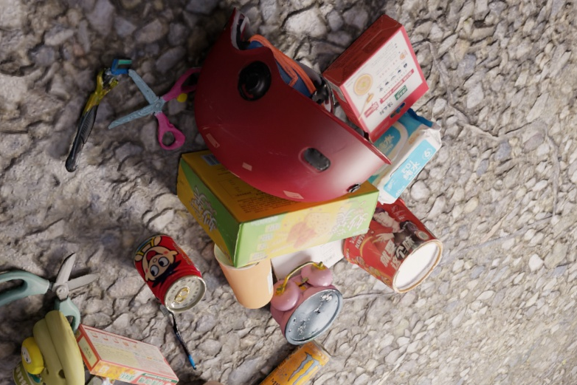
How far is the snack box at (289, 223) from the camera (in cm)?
86.3
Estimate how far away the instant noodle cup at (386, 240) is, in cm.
111.7
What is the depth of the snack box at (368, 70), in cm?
91.8
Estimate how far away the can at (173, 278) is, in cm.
89.4
